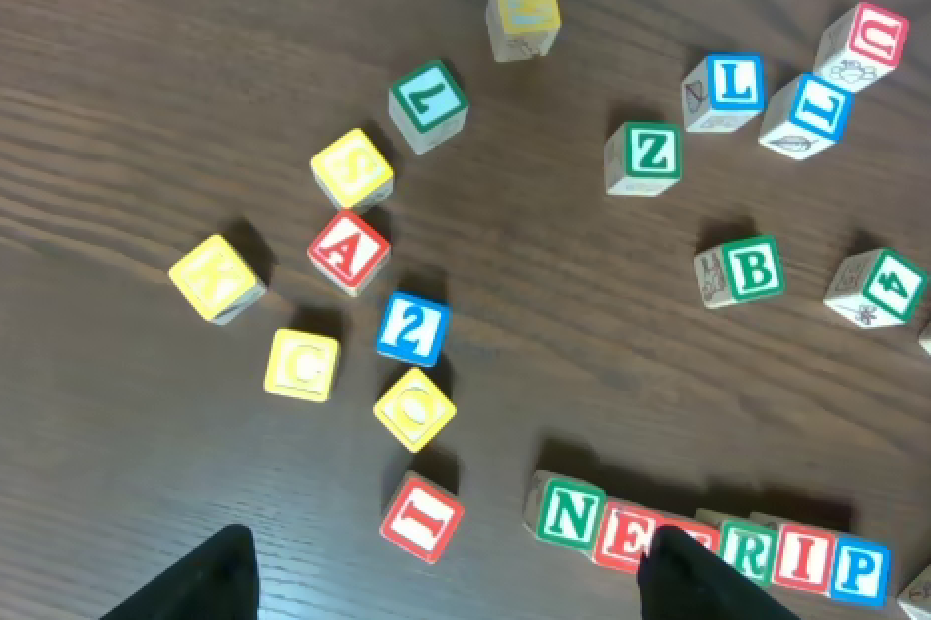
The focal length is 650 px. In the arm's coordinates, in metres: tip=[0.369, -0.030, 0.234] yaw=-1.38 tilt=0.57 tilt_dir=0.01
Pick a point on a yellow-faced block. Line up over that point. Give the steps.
Yellow-faced block: pixel (415, 411)
Spot straight below the gripper: (388, 448)
Offset right in the image ~ 0.011 m
Offset up in the image ~ 0.020 m
Image right, in the arm's axes = (cos(yaw), sin(yaw)) = (cos(-1.38), sin(-1.38)) = (0.190, -0.982)
Image up, in the arm's axes = (-sin(yaw), cos(yaw)) = (0.982, 0.190)
Move = offset right * image right + offset up * image up = 0.011 * (0.190, -0.982) + 0.020 * (0.982, 0.190) = (0.022, -0.007) m
Goal = tip + move = (0.369, -0.030) + (0.022, -0.007) = (0.391, -0.037) m
Distance to move = sqrt(0.022**2 + (-0.007)**2) = 0.023 m
Lined up already (within 0.02 m)? 0.023 >= 0.02, so no
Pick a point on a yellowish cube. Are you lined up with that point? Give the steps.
Yellowish cube: pixel (222, 286)
Spot straight below the gripper: (388, 448)
Offset right in the image ~ -0.080 m
Offset up in the image ~ 0.078 m
Image right, in the arm's axes = (cos(yaw), sin(yaw)) = (cos(-1.38), sin(-1.38)) = (0.190, -0.982)
Image up, in the arm's axes = (-sin(yaw), cos(yaw)) = (0.982, 0.190)
Move = offset right * image right + offset up * image up = -0.080 * (0.190, -0.982) + 0.078 * (0.982, 0.190) = (0.061, 0.093) m
Goal = tip + move = (0.369, -0.030) + (0.061, 0.093) = (0.430, 0.063) m
Distance to move = sqrt(0.061**2 + 0.093**2) = 0.111 m
Lined up (within 0.02 m)? 0.111 >= 0.02, so no
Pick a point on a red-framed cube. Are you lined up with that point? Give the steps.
Red-framed cube: pixel (349, 252)
Spot straight below the gripper: (388, 448)
Offset right in the image ~ -0.021 m
Offset up in the image ~ 0.095 m
Image right, in the arm's axes = (cos(yaw), sin(yaw)) = (cos(-1.38), sin(-1.38)) = (0.190, -0.982)
Image up, in the arm's axes = (-sin(yaw), cos(yaw)) = (0.982, 0.190)
Move = offset right * image right + offset up * image up = -0.021 * (0.190, -0.982) + 0.095 * (0.982, 0.190) = (0.089, 0.039) m
Goal = tip + move = (0.369, -0.030) + (0.089, 0.039) = (0.458, 0.009) m
Distance to move = sqrt(0.089**2 + 0.039**2) = 0.097 m
Lined up (within 0.02 m)? 0.097 >= 0.02, so no
